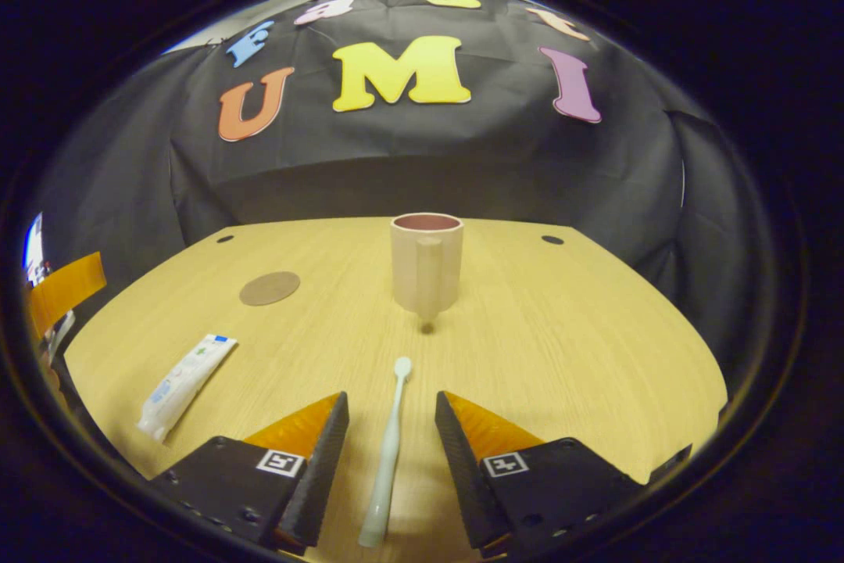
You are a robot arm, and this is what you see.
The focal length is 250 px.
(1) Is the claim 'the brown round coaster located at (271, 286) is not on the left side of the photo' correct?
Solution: no
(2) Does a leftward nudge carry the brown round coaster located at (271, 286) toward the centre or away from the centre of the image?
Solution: away from the centre
